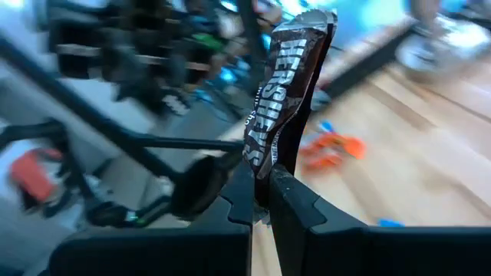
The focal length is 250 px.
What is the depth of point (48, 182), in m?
3.179
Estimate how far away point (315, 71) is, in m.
0.099
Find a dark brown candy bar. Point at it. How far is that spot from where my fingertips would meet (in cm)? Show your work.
Where the fingertips would meet: pixel (267, 178), depth ≈ 10.9 cm
Dark brown candy bar: pixel (302, 35), depth ≈ 9.9 cm
Forward = object depth - fingertip depth = 9.9 - 10.9 = -1.0 cm
Right of the fingertips ≈ 1.3 cm
Down from the fingertips ≈ -5.9 cm
Straight-line distance = √(forward² + right² + down²) = √((-1.0)² + 1.3² + (-5.9)²) = 6.1 cm
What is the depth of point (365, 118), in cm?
49.8
